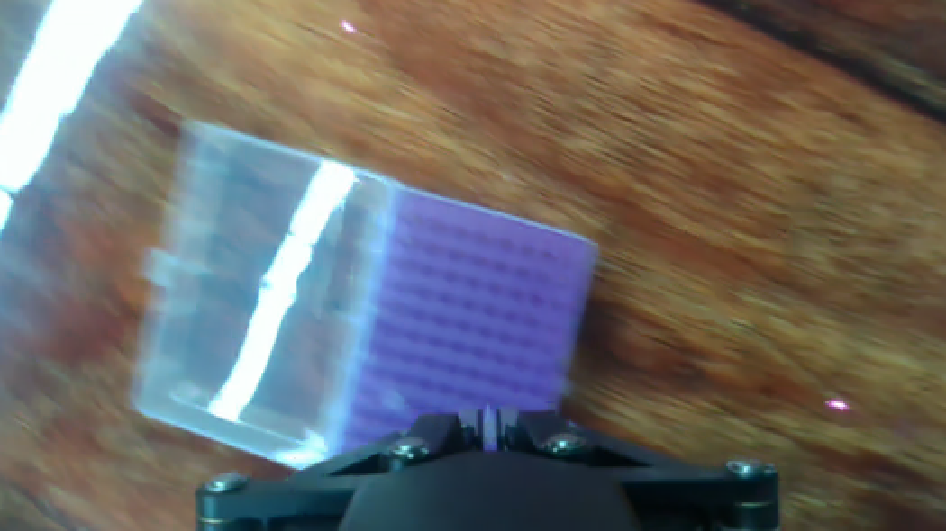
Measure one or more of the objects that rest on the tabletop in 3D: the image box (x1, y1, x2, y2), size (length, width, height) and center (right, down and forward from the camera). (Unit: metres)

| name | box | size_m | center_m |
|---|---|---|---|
| purple plastic box | [135, 124, 596, 468] | [0.182, 0.136, 0.046] | [-0.054, 0.028, 0.354] |

